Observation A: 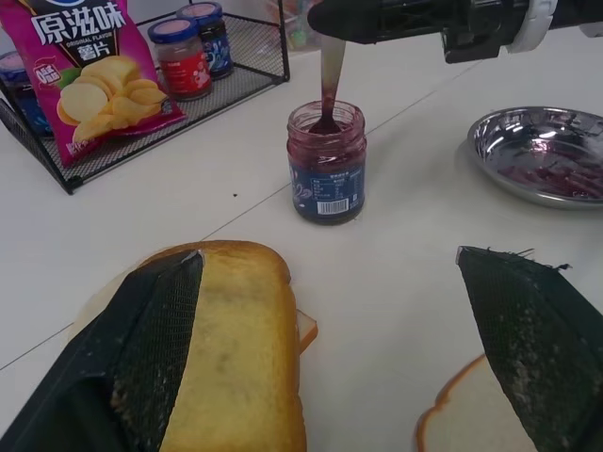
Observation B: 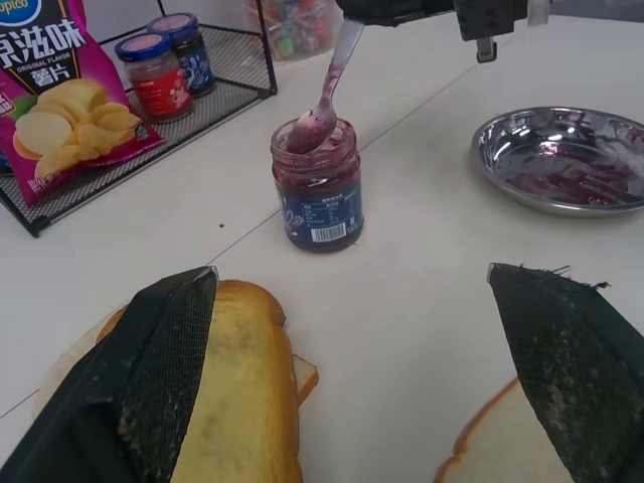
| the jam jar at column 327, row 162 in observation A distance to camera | 24.7 centimetres |
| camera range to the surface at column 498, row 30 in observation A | 18.4 centimetres |
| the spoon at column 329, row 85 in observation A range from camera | 24.8 centimetres |
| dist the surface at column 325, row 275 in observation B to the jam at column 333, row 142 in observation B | 8.6 centimetres |
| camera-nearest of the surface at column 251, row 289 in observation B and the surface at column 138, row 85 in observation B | The surface at column 251, row 289 in observation B |
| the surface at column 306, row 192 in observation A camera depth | 26.9 centimetres |
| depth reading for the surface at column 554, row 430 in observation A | 6.6 centimetres |
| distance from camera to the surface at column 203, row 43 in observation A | 46.0 centimetres |
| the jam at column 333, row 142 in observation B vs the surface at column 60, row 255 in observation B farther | The surface at column 60, row 255 in observation B |
